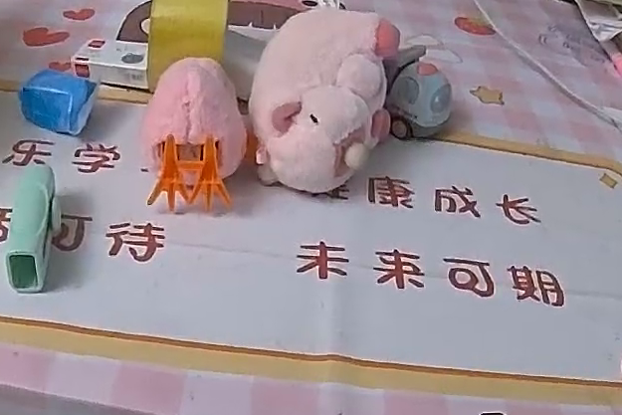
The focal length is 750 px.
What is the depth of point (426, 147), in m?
0.438
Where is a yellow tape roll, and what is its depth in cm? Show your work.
Pixel: (189, 6)
Edge pixels: (149, 20), (225, 27)
Apparent span = √((225 − 149)² + (27 − 20)²) = 76 px
Physical span ≈ 4.3 cm
Distance from the camera = focal length × physical span / apparent span = 750 × 4.3 / 76 = 42.4 cm
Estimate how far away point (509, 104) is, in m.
0.497
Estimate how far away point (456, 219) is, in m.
0.385
